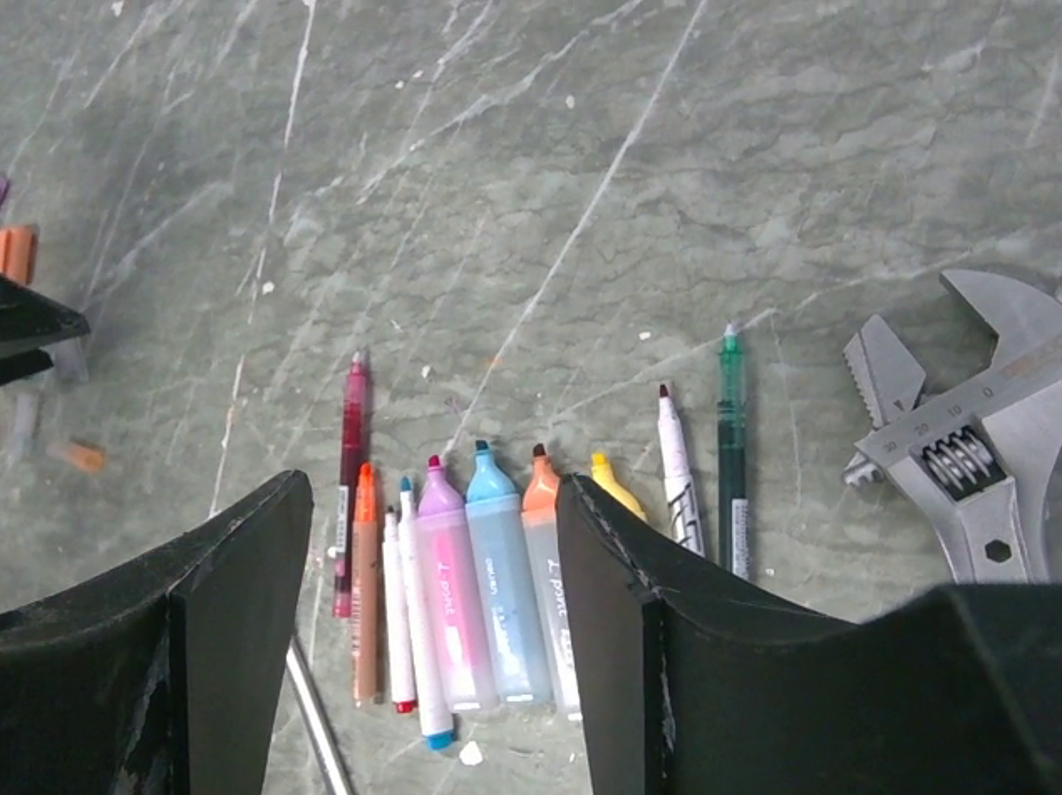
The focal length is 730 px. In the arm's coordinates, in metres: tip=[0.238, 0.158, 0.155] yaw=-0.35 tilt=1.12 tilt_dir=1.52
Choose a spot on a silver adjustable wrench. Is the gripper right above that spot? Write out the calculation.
Silver adjustable wrench: at (965, 446)
Where the gripper would land: (647, 501)
Offset right in the image ≈ 0.101 m
Offset up in the image ≈ 0.015 m
Image right, in the arm's axes = (cos(yaw), sin(yaw)) = (cos(-0.35), sin(-0.35)) = (0.939, -0.343)
Image up, in the arm's axes = (-sin(yaw), cos(yaw)) = (0.343, 0.939)
Move = offset right * image right + offset up * image up = 0.101 * (0.939, -0.343) + 0.015 * (0.343, 0.939) = (0.100, -0.021) m
Goal = tip + move = (0.238, 0.158) + (0.100, -0.021) = (0.338, 0.137) m
Distance to move = sqrt(0.100^2 + (-0.021)^2) = 0.102 m
Lined up (within 0.02 m)? 0.102 >= 0.02, so no
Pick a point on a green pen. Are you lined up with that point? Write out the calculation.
Green pen: at (734, 507)
Where the gripper would land: (647, 501)
Offset right in the image ≈ 0.032 m
Offset up in the image ≈ -0.003 m
Image right, in the arm's axes = (cos(yaw), sin(yaw)) = (cos(-0.35), sin(-0.35)) = (0.939, -0.343)
Image up, in the arm's axes = (-sin(yaw), cos(yaw)) = (0.343, 0.939)
Move = offset right * image right + offset up * image up = 0.032 * (0.939, -0.343) + (-0.003) * (0.343, 0.939) = (0.029, -0.014) m
Goal = tip + move = (0.238, 0.158) + (0.029, -0.014) = (0.267, 0.144) m
Distance to move = sqrt(0.029^2 + (-0.014)^2) = 0.032 m
Lined up (within 0.02 m)? 0.032 >= 0.02, so no
